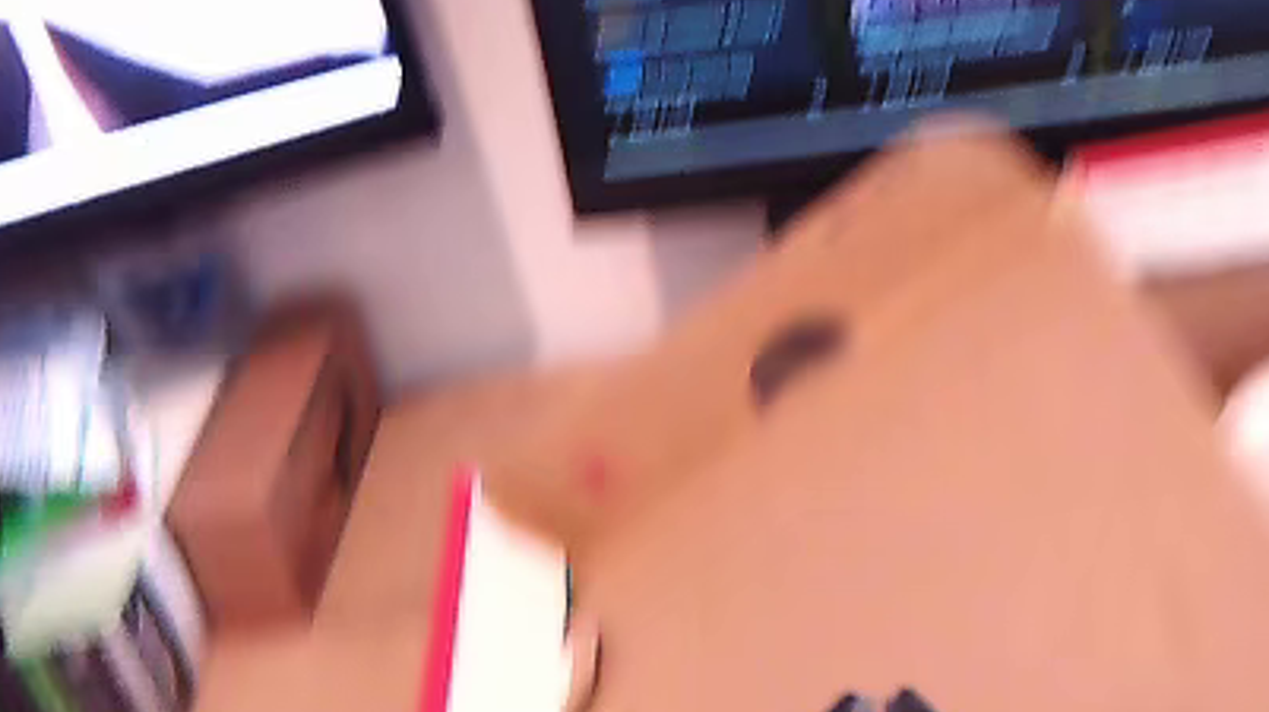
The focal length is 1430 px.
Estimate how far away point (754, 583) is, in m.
0.387
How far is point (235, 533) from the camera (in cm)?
45.3
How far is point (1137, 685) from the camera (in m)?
0.274
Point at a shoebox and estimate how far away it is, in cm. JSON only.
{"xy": [276, 466], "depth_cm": 46.6}
